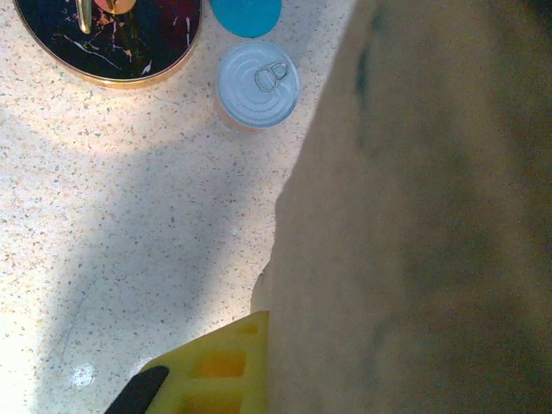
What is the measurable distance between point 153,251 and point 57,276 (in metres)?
0.088

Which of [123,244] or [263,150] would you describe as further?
[263,150]

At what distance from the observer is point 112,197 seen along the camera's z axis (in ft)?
1.055

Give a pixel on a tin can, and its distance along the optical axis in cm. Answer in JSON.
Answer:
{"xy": [257, 84], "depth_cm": 29.3}

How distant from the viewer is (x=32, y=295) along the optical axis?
1.011 ft

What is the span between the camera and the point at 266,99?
0.296m

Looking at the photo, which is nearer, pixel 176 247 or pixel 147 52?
pixel 147 52

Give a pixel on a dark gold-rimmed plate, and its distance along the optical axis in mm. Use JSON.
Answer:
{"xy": [163, 39], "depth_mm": 304}

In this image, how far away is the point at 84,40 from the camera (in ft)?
0.939

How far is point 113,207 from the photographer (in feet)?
1.057

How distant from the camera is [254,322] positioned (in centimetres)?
8.1

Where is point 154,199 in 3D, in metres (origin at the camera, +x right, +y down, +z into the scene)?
(-0.120, -0.007, 0.333)

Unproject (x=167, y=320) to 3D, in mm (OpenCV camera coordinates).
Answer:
(-112, 117, 345)

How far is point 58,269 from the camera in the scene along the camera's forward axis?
1.026 ft

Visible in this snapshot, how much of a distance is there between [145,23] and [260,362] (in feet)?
1.067

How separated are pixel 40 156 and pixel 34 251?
0.286 feet

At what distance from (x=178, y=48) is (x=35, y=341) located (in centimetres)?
30.5

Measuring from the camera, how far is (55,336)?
316mm
